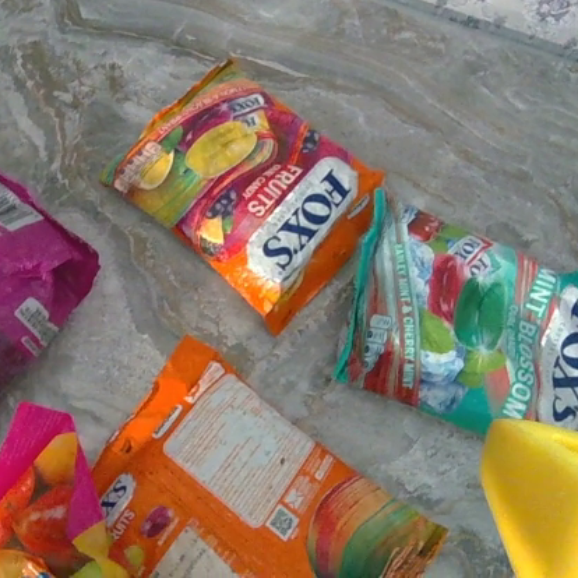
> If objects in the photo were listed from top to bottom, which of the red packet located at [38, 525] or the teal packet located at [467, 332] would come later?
The red packet.
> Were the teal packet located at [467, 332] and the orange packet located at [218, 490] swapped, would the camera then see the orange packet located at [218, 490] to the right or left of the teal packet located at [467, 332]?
Right.
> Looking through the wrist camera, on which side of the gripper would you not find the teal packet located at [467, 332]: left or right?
Left.
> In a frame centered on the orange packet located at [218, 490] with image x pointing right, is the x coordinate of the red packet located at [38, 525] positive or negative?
Negative.
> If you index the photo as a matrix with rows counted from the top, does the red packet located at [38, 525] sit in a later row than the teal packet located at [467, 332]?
Yes.
